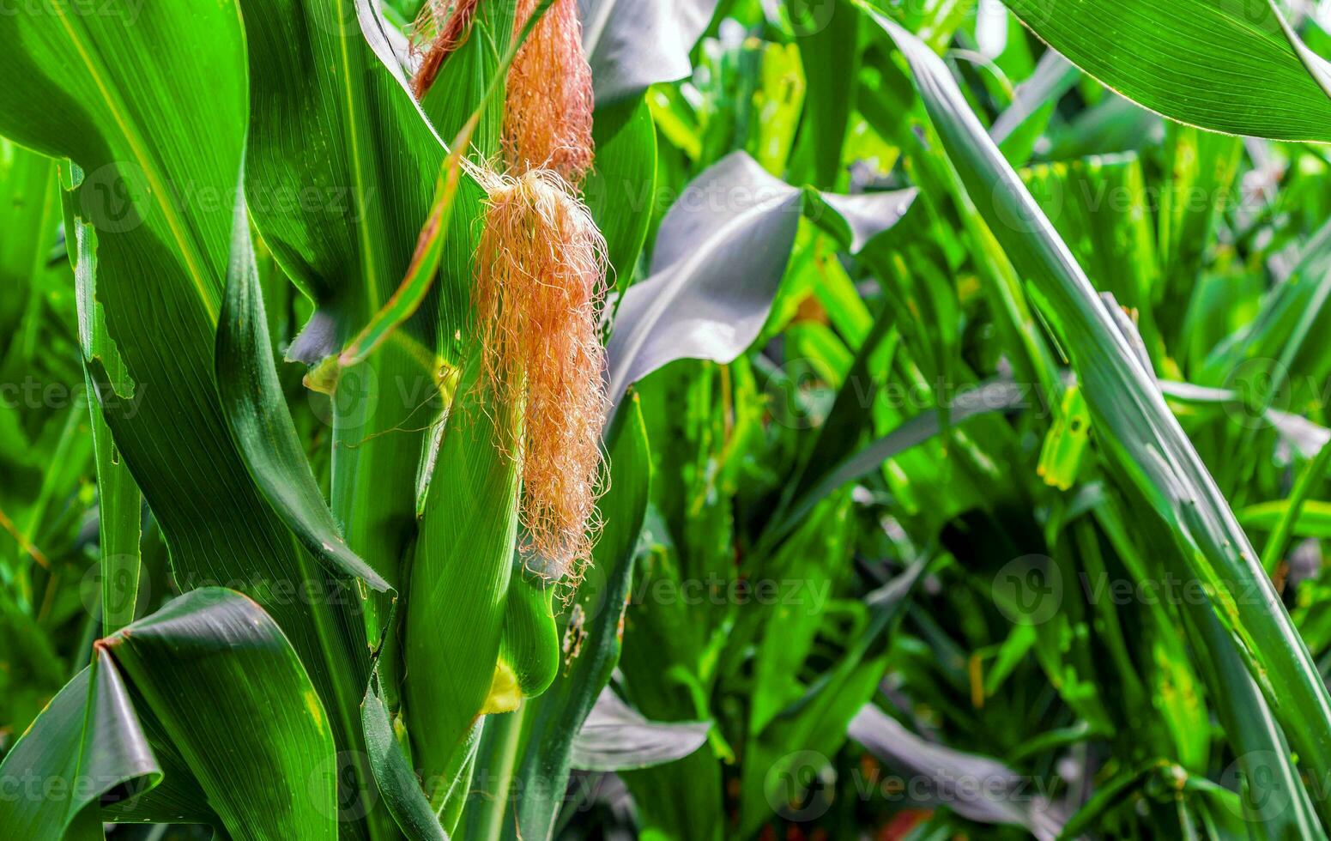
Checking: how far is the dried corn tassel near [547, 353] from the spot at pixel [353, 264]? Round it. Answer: 7 centimetres.
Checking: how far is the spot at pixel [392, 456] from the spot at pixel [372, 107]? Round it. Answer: 12 centimetres.
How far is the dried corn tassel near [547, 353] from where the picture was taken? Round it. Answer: 42 centimetres.
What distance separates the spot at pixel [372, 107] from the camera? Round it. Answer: 39 centimetres.
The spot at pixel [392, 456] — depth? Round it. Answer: 41 centimetres.
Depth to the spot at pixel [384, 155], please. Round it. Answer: 39 centimetres.
